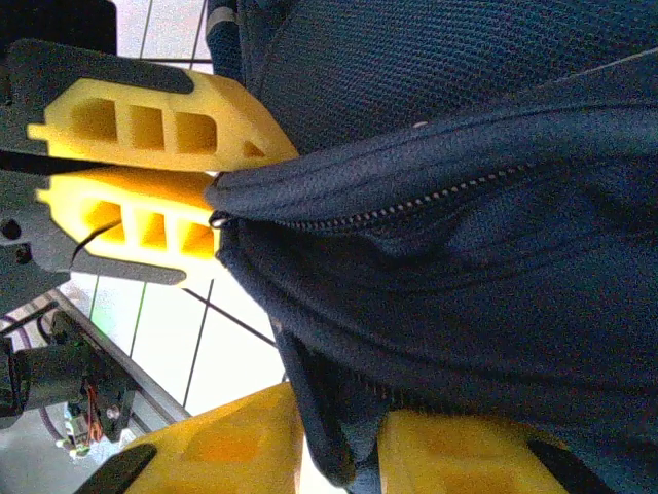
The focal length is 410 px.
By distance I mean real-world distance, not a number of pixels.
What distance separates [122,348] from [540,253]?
445 mm

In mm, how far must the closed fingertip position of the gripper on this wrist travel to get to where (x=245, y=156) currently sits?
66

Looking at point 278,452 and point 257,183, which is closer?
point 278,452

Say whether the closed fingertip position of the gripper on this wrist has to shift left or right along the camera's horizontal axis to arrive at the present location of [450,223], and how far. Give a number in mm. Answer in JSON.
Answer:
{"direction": "right", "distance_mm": 23}

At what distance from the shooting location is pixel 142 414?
15.62 inches

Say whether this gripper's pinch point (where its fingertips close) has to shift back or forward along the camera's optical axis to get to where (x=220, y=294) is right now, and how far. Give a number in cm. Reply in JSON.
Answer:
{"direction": "forward", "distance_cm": 24.0}

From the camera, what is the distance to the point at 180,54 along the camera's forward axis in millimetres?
387

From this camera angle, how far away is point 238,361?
0.317 metres

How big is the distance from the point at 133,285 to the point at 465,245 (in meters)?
0.408

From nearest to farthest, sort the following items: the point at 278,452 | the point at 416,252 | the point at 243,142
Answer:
the point at 278,452 < the point at 416,252 < the point at 243,142

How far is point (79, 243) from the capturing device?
113mm

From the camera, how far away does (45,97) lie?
0.318 ft

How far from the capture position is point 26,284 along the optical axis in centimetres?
12.6

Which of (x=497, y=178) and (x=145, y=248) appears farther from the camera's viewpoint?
(x=145, y=248)

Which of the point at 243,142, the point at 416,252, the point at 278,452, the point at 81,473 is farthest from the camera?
the point at 81,473

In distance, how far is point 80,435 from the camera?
1.473 ft

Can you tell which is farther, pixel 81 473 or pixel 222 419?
pixel 81 473

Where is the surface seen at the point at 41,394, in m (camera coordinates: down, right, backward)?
(0.145, -0.290, -0.405)

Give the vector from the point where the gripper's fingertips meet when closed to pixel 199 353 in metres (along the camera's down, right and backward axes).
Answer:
(0.053, -0.112, -0.253)

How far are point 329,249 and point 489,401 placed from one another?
0.044m

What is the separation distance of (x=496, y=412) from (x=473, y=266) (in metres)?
0.027

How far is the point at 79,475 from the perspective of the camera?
473 millimetres

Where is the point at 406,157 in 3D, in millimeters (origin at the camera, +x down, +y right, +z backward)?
(-16, 13, -70)

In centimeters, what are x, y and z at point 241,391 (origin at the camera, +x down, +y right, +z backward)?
(10.9, -6.8, -31.4)

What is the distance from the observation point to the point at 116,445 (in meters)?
0.419

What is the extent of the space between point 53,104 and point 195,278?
57mm
